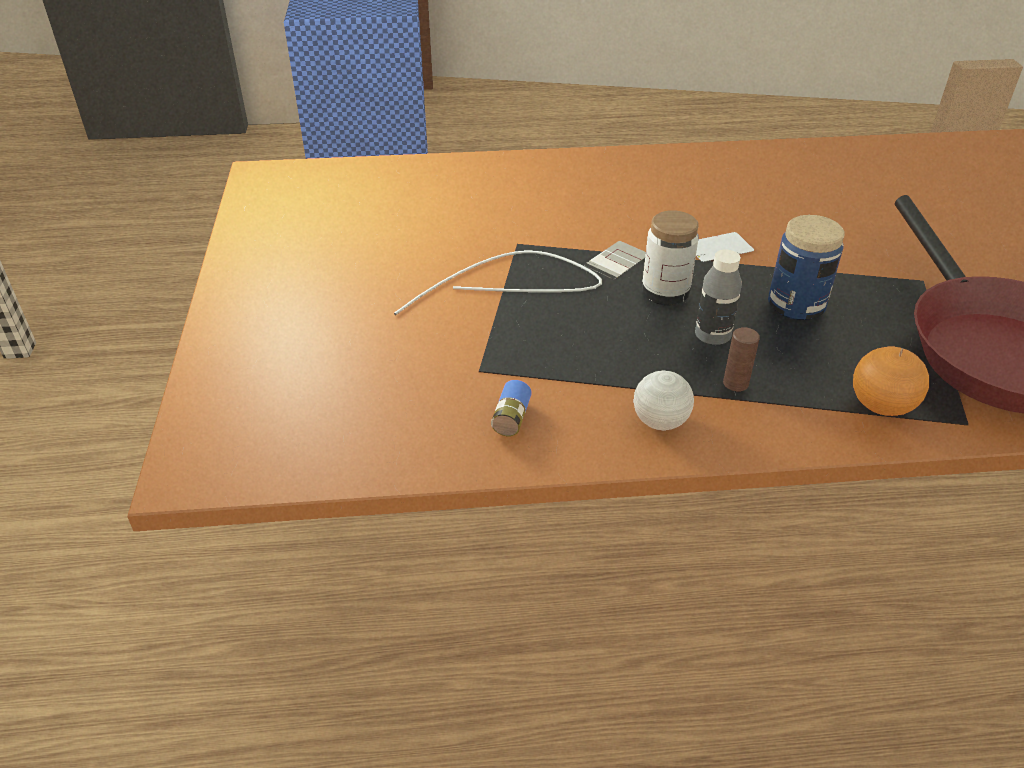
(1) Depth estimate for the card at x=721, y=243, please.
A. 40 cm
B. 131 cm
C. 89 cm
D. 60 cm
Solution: B. 131 cm
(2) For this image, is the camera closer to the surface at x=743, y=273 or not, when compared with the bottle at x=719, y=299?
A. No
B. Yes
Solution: A. No
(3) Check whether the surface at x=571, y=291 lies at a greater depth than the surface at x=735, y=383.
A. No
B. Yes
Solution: B. Yes
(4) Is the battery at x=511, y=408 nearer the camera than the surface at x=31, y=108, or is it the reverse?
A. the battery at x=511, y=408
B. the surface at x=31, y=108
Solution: A. the battery at x=511, y=408
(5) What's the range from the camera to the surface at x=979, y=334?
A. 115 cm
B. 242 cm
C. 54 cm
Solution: A. 115 cm
